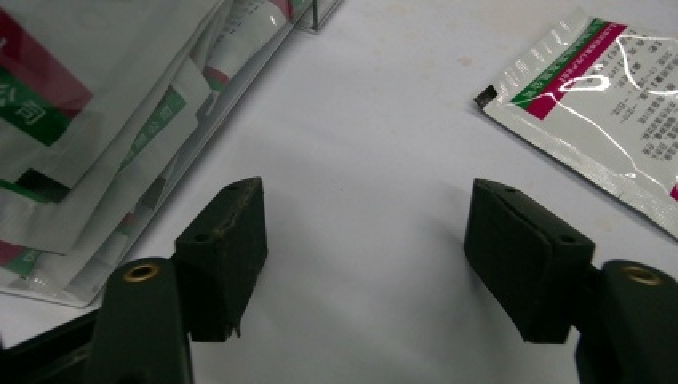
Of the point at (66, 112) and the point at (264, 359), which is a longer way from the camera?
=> The point at (264, 359), it's more distant.
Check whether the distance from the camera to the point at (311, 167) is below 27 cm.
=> yes
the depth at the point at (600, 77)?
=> 14.3 cm or so.
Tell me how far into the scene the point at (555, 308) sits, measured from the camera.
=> It's 6.7 cm away.
